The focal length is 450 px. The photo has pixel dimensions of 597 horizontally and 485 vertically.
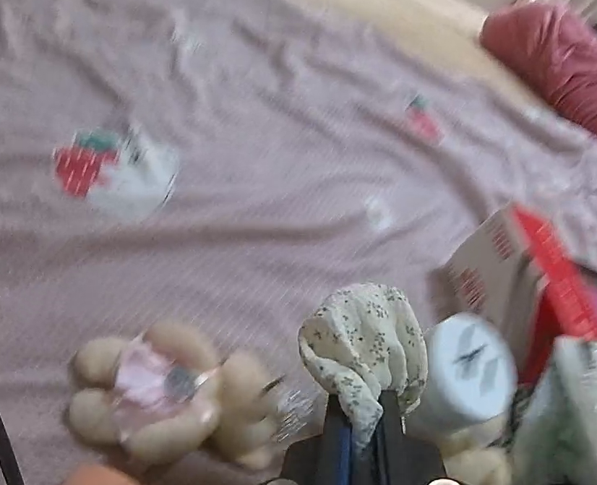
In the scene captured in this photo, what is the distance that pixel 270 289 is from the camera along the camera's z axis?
0.893ft

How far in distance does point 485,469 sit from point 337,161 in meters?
0.287

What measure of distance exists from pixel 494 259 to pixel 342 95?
0.264 metres

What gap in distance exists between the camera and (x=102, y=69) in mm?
340

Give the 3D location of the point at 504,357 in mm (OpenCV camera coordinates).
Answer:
(94, 52, 182)

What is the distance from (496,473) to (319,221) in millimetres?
208

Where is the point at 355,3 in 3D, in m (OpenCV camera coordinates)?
(0.095, -0.474, 0.782)

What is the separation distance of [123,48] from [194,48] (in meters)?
0.079

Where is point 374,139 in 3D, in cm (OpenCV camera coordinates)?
(7.7, -10.9, 45.2)

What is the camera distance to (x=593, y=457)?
82 millimetres

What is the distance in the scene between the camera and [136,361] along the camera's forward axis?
0.601 feet

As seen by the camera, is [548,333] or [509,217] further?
[509,217]

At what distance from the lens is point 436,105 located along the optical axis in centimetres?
57.3

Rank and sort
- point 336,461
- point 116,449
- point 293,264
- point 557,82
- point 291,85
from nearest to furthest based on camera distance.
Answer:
point 336,461 < point 116,449 < point 293,264 < point 291,85 < point 557,82

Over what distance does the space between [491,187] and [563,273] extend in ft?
0.731

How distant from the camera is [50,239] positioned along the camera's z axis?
21.8 centimetres

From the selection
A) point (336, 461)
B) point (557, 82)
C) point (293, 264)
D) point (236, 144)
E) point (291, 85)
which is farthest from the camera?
point (557, 82)

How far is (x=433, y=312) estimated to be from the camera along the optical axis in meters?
0.327

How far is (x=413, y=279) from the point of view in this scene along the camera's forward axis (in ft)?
1.117

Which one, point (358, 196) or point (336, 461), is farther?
point (358, 196)

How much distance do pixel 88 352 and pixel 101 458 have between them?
49 mm

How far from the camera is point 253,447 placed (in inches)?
7.60

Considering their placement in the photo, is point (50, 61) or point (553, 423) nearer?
point (553, 423)
